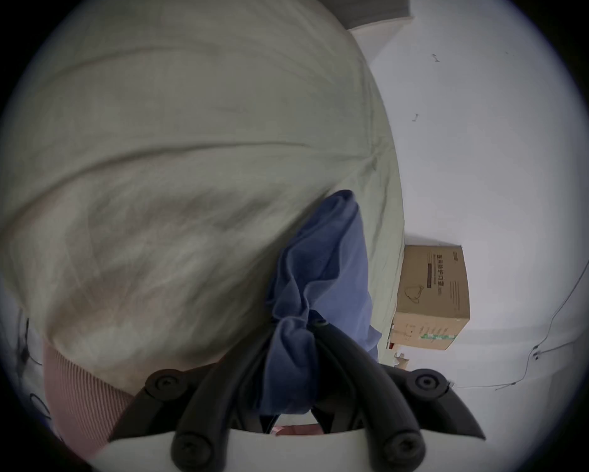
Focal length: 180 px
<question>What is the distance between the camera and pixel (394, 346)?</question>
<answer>1.150 meters</answer>
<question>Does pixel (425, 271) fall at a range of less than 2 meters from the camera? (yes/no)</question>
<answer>yes</answer>
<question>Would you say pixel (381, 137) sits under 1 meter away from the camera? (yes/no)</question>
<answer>yes</answer>
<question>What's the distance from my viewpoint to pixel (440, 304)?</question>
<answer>0.760 meters</answer>
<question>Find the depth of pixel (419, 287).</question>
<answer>0.923 meters</answer>
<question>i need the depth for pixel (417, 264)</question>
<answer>1.058 meters</answer>
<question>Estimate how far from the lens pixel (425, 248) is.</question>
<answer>1.133 meters</answer>
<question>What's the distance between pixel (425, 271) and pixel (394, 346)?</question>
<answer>0.704 meters</answer>
